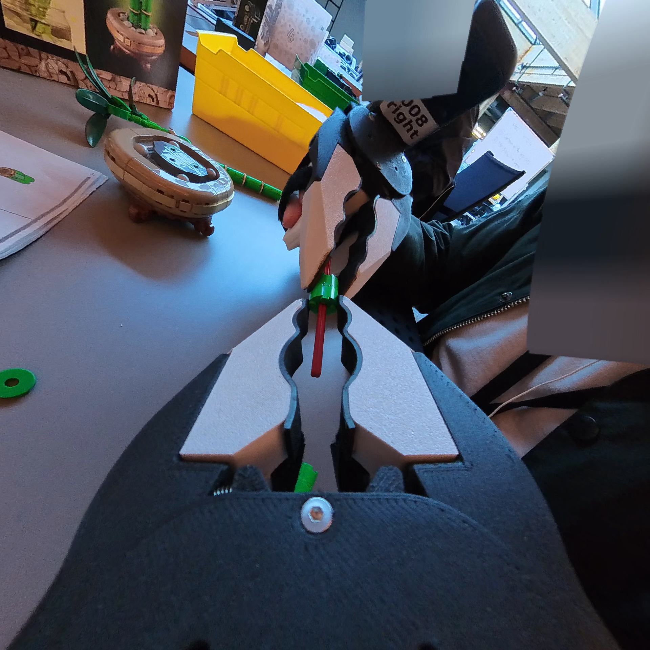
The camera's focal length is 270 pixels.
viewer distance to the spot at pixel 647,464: 0.16 m
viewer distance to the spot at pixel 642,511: 0.16 m
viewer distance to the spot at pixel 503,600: 0.04 m
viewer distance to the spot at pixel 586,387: 0.20 m
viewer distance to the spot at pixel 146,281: 0.21 m
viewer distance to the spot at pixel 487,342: 0.28 m
